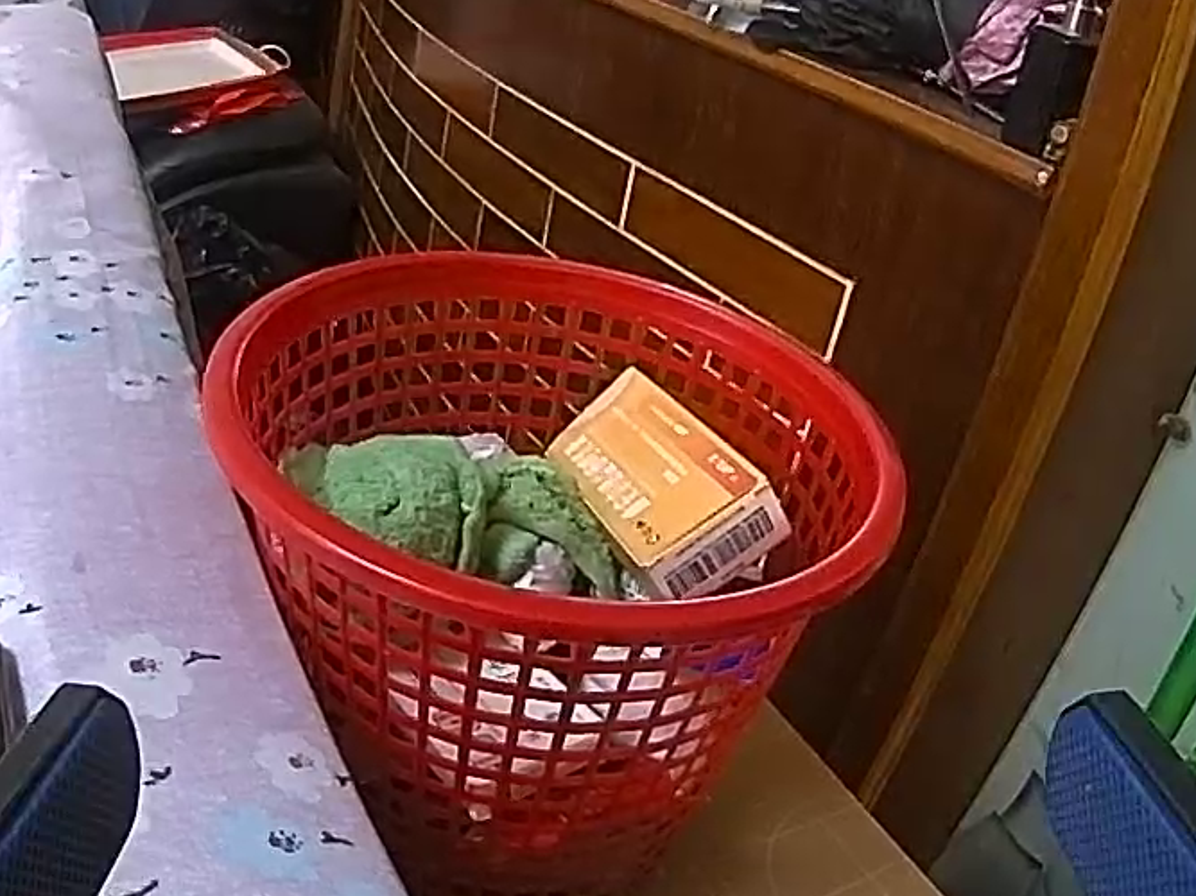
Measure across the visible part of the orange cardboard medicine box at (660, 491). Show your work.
True span ≈ 4.7 cm
Opposite edges: (608, 535), (723, 441)
Apparent span = √((723 − 608)² + (535 − 441)²) = 149 px
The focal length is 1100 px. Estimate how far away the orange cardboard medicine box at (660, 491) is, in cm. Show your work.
Depth = focal length × true span ÷ apparent span = 1100 × 4.7 ÷ 149 = 34.7 cm
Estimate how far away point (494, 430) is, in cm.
42.3
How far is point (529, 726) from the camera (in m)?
0.273
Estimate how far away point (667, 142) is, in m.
0.732
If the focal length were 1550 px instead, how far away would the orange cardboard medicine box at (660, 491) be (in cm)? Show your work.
Depth = focal length × true span ÷ apparent span = 1550 × 4.7 ÷ 149 = 48.9 cm
